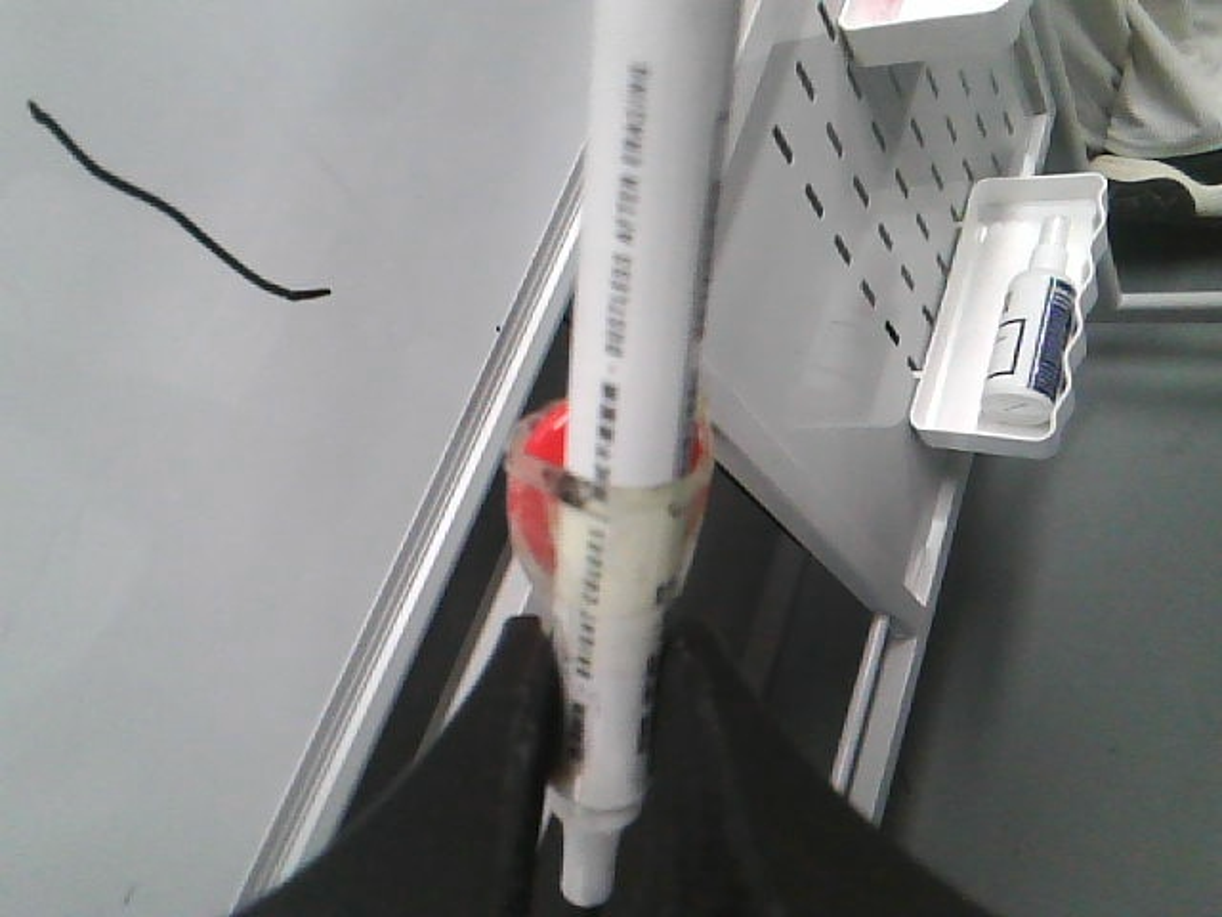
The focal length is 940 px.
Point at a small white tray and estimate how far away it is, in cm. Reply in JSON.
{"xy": [1007, 209], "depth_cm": 65.2}
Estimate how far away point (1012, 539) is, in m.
1.022
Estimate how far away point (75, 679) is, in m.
0.211
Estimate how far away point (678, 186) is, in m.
0.093
